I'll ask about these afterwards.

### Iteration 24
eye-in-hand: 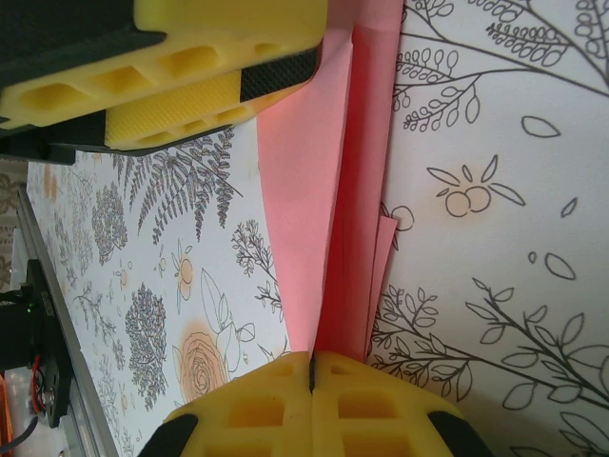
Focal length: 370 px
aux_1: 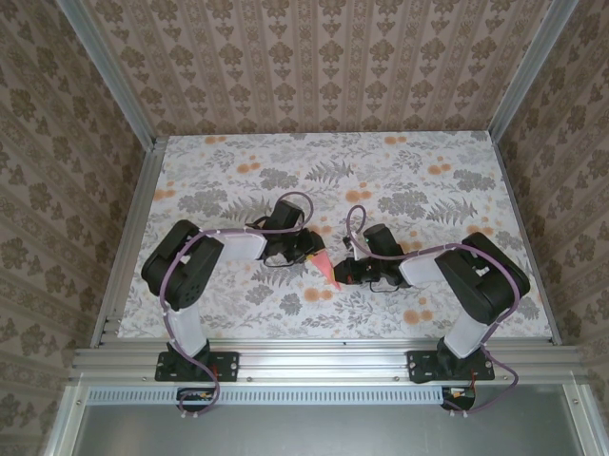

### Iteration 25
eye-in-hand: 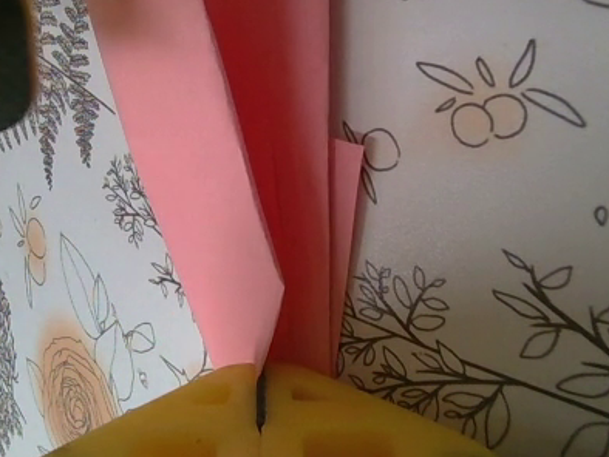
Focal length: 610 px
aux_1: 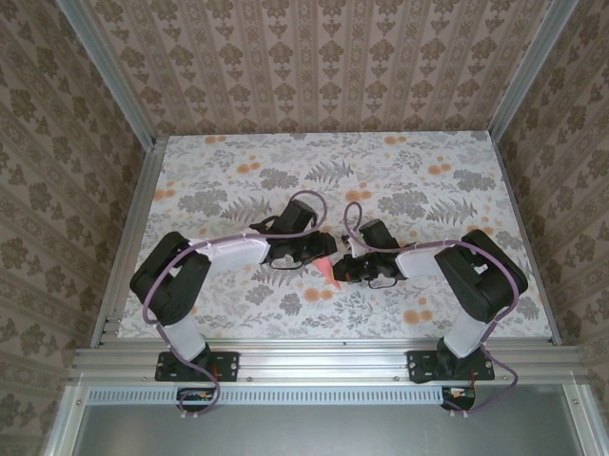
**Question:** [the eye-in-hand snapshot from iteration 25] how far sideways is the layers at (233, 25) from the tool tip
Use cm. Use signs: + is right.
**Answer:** -0.4

